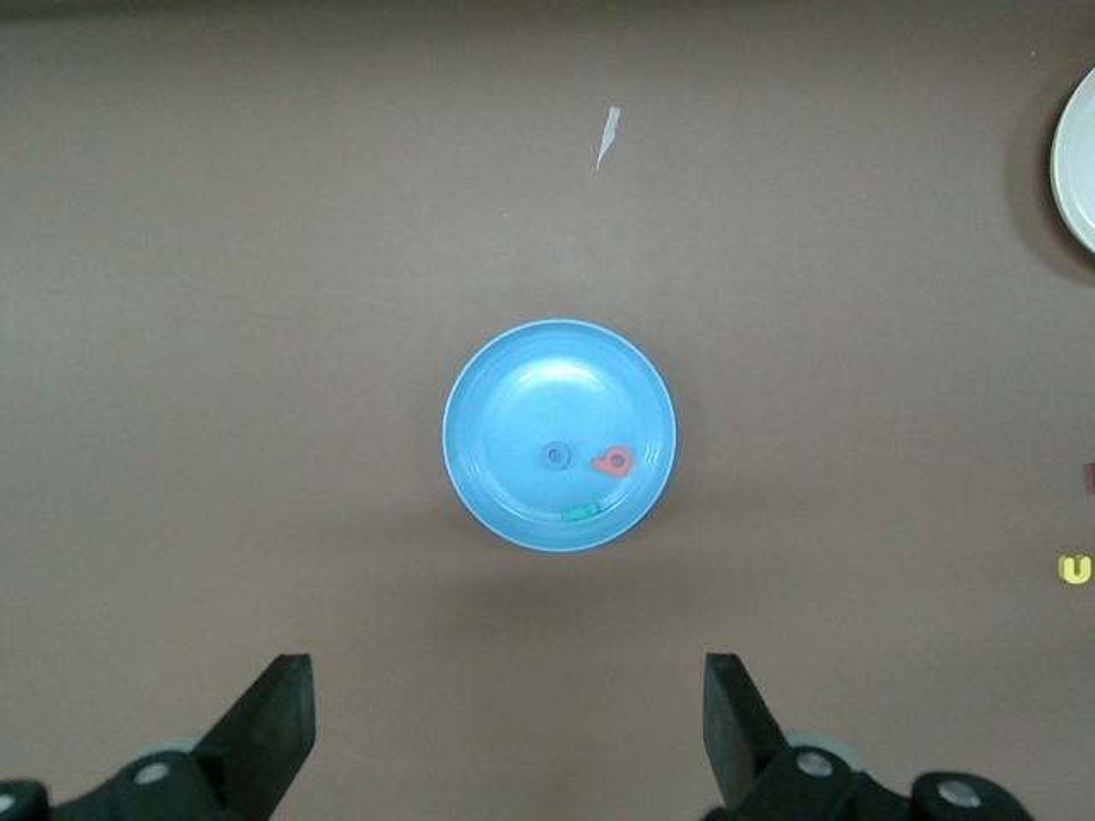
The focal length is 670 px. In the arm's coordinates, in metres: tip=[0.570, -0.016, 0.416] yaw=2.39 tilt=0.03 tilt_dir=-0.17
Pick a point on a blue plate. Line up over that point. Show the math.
Blue plate: at (560, 423)
Where the gripper would land: (554, 438)
Offset right in the image ≈ 0.005 m
Offset up in the image ≈ 0.013 m
Image right, in the arm's axes = (cos(yaw), sin(yaw)) = (cos(2.39), sin(2.39)) = (-0.731, 0.683)
Image up, in the arm's axes = (-sin(yaw), cos(yaw)) = (-0.683, -0.731)
Move = offset right · image right + offset up · image up = 0.005 · (-0.731, 0.683) + 0.013 · (-0.683, -0.731) = (-0.013, -0.006) m
New position = tip + move = (0.570, -0.016) + (-0.013, -0.006) = (0.557, -0.022) m
Distance to move = √((-0.013)² + (-0.006)²) = 0.014 m
Lined up before the move (within 0.02 m)? 0.014 < 0.02, so yes
